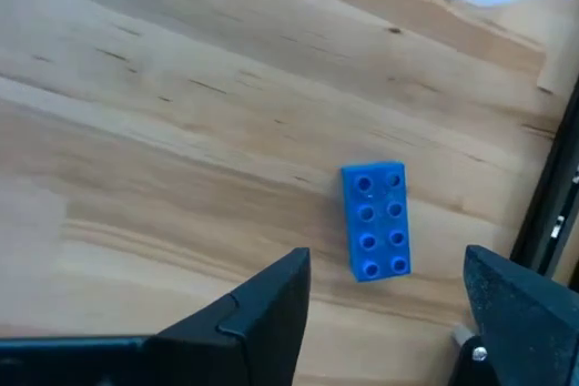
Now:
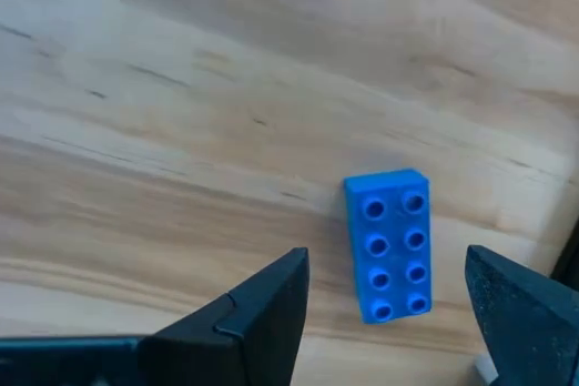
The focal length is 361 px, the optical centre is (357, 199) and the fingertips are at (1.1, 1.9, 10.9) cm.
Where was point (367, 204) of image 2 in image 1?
[358, 185]
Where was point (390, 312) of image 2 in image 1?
[377, 270]
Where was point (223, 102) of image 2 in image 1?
[253, 107]
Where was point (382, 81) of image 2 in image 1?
[369, 94]
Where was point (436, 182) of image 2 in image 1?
[411, 171]
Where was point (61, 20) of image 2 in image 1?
[146, 48]
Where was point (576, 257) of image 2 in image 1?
[527, 236]
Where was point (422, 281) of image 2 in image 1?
[401, 243]
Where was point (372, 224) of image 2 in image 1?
[362, 197]
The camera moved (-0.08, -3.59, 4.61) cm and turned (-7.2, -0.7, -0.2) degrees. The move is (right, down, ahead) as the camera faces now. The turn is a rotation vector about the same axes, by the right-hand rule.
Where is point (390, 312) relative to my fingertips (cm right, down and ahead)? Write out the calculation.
Same point in image 1: (377, 270)
Lens distortion: small
With the camera's turn undone = (377, 270) rotated by (7.2, 0.7, 0.2) degrees = (381, 224)
Shift in y = 224 - 312 = -88 px
Pixels from centre = 224 - 199 = 25 px
Depth = (focal length * move down - pixels from centre * move ahead) / shift = (361 * (-3.59) - 25 * 4.61) / (-88) = (-1295.99 - 115.25) / (-88) = -1411.24 / (-88) = 16.0 cm
Right of the camera = (x - centre x) * depth / focal length = (390 - 357) * 16.0 / 361 = 1.5 cm
Down from the camera = (y - centre y) * depth / focal length = (312 - 199) * 16.0 / 361 = 5.0 cm
Offset = (right, down, depth) - fingertips = (1.5, 5.0, 16.0) - (1.1, 1.9, 10.9) = (0.4, 3.1, 5.1) cm
Between the fingers? no
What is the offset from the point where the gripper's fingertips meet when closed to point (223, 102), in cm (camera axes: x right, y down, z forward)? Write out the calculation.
Same point in image 1: (253, 107)
Lens distortion: small
With the camera's turn undone = (253, 107) rotated by (7.2, 0.7, 0.2) degrees = (254, 57)
Shift in y = 57 - 102 = -45 px
Pixels from centre = 57 - 199 = -142 px
Depth = (focal length * move down - pixels from centre * move ahead) / shift = (361 * (-3.59) - (-142) * 4.61) / (-45) = (-1295.99 - (-654.62)) / (-45) = -641.37 / (-45) = 14.3 cm
Right of the camera = (x - centre x) * depth / focal length = (223 - 357) * 14.3 / 361 = -5.3 cm
Down from the camera = (y - centre y) * depth / focal length = (102 - 199) * 14.3 / 361 = -3.8 cm
Offset = (right, down, depth) - fingertips = (-5.3, -3.8, 14.3) - (1.1, 1.9, 10.9) = (-6.4, -5.7, 3.4) cm
Between the fingers? no
